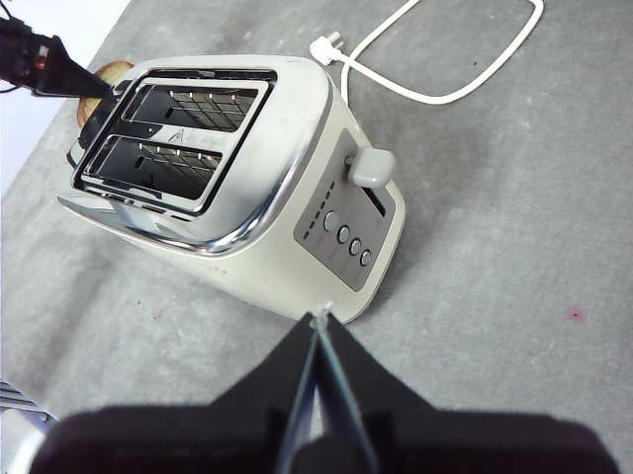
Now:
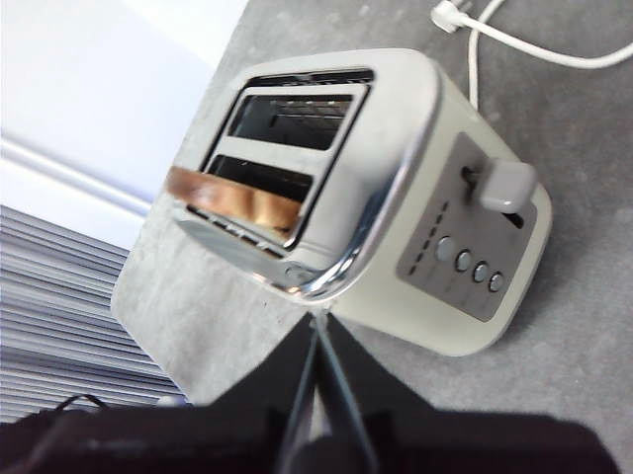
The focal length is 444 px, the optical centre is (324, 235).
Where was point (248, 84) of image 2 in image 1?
[147, 75]
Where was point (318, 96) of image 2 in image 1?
[222, 89]
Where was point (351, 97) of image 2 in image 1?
[256, 90]
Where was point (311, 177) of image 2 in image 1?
[219, 153]
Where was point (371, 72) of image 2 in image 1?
[273, 73]
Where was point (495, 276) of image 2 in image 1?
[365, 253]
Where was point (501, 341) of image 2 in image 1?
[366, 312]
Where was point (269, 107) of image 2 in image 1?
[166, 99]
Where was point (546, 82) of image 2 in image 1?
[401, 112]
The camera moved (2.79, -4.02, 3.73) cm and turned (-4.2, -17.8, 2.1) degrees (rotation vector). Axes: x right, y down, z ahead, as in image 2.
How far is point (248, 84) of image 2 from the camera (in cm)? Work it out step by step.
In image 1: (147, 75)
Lens distortion: small
Corrected for the turn = (147, 75) rotated by (4.2, 17.8, -2.1) degrees = (285, 54)
Shift in x = 285 - 248 = 37 px
Pixels from centre = 285 - 324 = -39 px
Depth = (focal length · move right - pixels from centre · move ahead) / shift = (444 · 2.79 - (-39) · 3.73) / 37 = (1238.76 - (-145.47)) / 37 = 1384.23 / 37 = 37.4 cm
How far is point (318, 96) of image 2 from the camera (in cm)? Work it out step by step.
In image 1: (222, 89)
Lens distortion: small
Corrected for the turn = (222, 89) rotated by (4.2, 17.8, -2.1) degrees = (355, 57)
Shift in y = 57 - 96 = -39 px
Pixels from centre = 57 - 235 = -178 px
Depth = (focal length · move down - pixels from centre · move ahead) / shift = (444 · (-4.02) - (-178) · 3.73) / (-39) = (-1784.88 - (-663.94)) / (-39) = -1120.94 / (-39) = 28.7 cm
